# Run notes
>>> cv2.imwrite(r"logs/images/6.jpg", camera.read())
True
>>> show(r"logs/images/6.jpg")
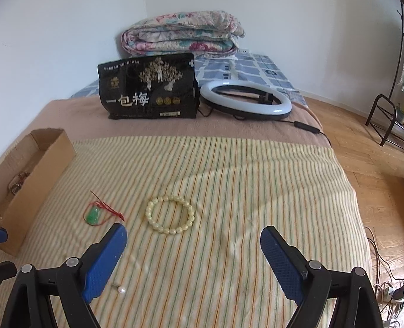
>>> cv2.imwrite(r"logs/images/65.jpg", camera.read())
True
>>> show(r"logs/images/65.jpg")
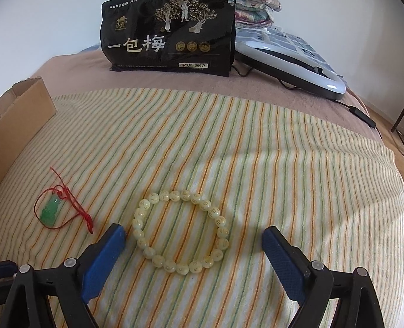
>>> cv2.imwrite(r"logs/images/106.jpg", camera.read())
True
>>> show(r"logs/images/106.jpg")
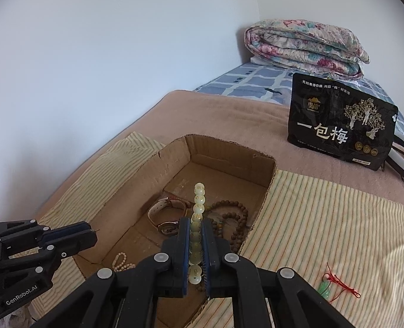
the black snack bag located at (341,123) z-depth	26.5 cm
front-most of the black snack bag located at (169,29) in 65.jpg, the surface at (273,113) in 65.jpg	the surface at (273,113) in 65.jpg
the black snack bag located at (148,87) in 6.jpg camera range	36.4 cm
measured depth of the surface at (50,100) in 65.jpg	18.2 cm
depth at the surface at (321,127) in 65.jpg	18.7 cm
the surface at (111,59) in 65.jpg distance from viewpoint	27.2 cm
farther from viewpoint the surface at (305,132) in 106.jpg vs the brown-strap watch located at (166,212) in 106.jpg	the surface at (305,132) in 106.jpg
